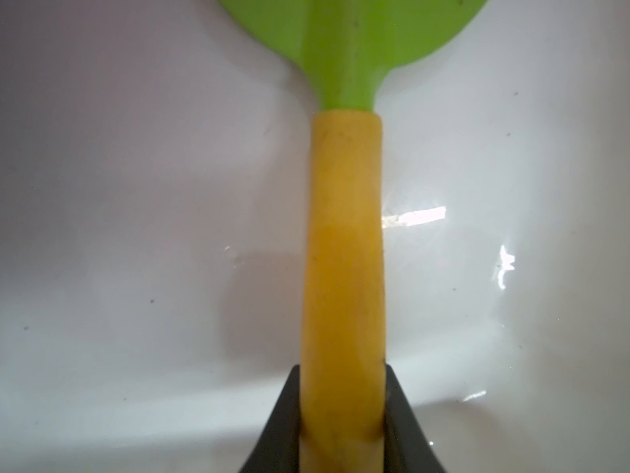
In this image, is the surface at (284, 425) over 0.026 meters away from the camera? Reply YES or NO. YES
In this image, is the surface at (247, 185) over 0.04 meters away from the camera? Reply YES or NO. YES
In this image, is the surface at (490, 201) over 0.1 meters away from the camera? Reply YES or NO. NO
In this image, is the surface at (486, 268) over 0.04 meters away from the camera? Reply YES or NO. YES
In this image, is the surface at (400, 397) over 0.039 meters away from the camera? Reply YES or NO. YES
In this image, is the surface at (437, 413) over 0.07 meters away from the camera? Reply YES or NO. YES
